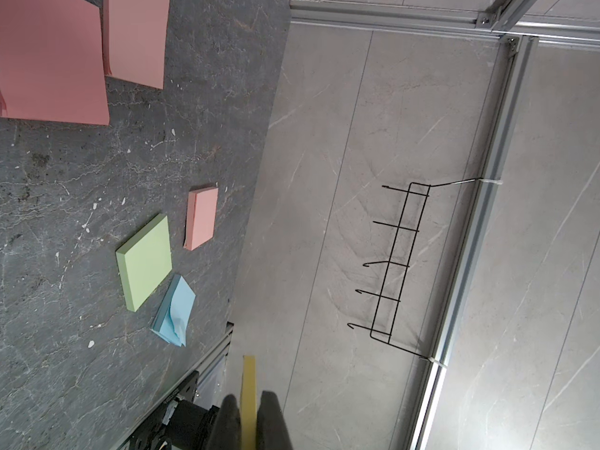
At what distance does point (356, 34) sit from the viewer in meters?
0.76

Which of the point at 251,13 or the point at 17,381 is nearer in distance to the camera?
the point at 17,381

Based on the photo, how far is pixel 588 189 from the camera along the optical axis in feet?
2.33

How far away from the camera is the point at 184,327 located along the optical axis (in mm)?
448

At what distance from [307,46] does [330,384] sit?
30.01 inches

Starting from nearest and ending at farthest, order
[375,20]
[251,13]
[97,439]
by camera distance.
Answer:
[97,439], [251,13], [375,20]

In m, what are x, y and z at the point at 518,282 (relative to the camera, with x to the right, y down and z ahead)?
(0.437, 0.112, 0.728)

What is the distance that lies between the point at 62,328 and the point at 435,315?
71.8cm

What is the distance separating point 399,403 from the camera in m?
0.76

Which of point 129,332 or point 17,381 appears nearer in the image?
point 17,381

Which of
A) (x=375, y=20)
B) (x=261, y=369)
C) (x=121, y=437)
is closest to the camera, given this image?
(x=121, y=437)

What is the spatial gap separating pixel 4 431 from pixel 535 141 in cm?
90.2

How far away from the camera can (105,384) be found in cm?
31.1

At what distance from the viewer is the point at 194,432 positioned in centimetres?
45.7

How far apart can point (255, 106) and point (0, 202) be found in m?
0.49

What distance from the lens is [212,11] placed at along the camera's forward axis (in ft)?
1.23

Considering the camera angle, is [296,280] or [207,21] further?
[296,280]

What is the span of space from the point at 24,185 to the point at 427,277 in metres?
0.74

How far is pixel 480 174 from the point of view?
0.73 m

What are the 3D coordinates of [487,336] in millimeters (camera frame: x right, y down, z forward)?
(386, 223, 737)

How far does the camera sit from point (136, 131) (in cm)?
28.1

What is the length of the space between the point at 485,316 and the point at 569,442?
0.28 m

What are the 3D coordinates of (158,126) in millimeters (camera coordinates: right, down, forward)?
(-148, -96, 313)
